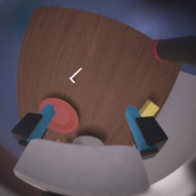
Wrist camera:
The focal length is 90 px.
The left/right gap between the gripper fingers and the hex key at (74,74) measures 67 mm left.
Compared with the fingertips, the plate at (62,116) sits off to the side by 142 mm left.
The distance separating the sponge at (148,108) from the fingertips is 294 mm.
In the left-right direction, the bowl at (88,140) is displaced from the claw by 33 mm left.
